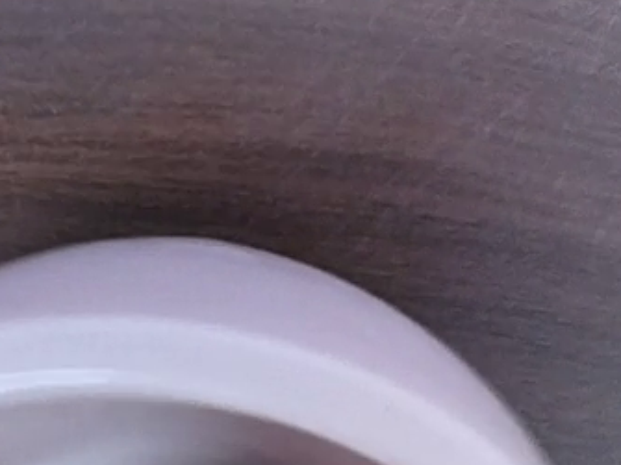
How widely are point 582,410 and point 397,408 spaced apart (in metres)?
0.076

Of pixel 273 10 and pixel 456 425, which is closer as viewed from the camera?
pixel 456 425

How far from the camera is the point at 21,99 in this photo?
0.112 m

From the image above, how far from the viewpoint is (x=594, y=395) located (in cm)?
12.1

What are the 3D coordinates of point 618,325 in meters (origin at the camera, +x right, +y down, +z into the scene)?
(0.067, 0.018, 0.124)

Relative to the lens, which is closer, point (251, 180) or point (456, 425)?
point (456, 425)

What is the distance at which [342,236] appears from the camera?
0.117 metres

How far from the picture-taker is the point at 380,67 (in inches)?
4.85

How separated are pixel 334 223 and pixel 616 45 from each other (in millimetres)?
83

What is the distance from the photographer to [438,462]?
0.063m

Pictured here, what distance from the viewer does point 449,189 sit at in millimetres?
122

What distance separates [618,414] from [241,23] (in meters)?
0.112

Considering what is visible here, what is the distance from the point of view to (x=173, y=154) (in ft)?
0.376

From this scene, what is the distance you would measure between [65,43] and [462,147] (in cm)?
8.1

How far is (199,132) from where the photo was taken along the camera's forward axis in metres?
0.116

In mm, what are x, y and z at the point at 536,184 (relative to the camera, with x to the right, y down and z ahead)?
(47, -10, 125)

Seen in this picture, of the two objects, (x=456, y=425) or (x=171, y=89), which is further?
(x=171, y=89)

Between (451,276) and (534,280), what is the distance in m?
0.019

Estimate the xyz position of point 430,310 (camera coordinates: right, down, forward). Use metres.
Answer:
(0.023, 0.014, 0.118)

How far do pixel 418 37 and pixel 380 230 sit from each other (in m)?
0.041

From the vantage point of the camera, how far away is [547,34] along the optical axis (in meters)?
0.131
